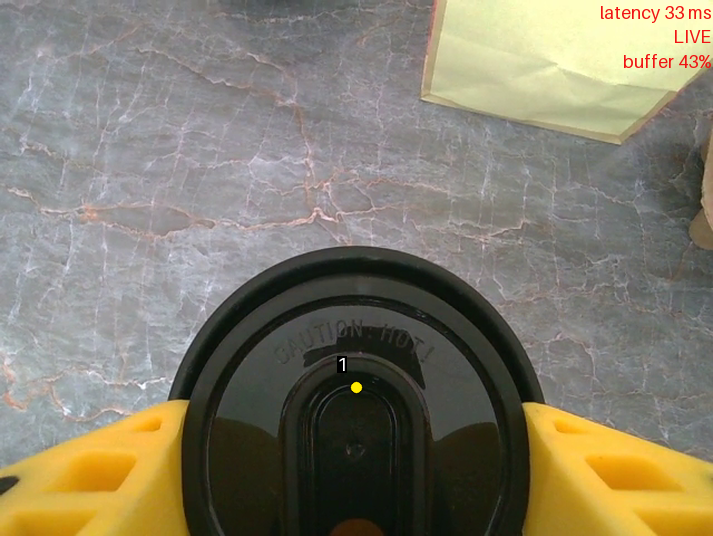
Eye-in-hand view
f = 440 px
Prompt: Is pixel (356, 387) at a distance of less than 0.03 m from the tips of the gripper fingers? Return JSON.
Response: {"value": true}

